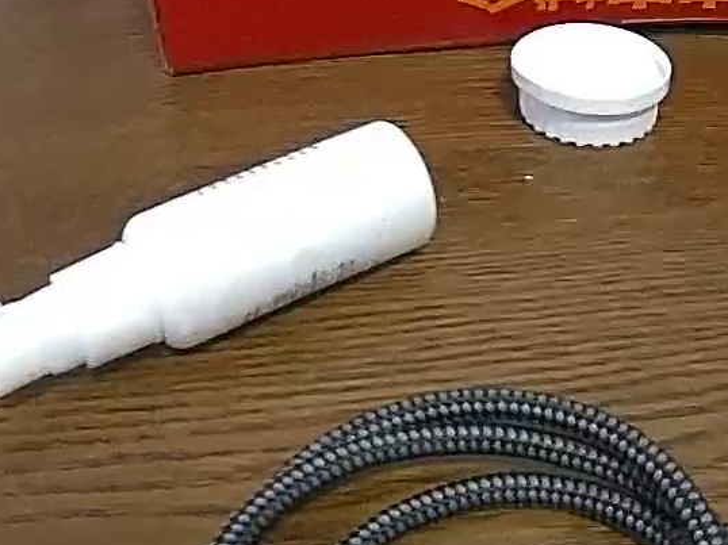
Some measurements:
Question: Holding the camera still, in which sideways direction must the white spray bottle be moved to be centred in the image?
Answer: Right

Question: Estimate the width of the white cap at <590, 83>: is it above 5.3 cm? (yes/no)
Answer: No

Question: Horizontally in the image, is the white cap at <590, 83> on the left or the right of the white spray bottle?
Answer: Right

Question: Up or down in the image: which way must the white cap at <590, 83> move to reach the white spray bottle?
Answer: Down

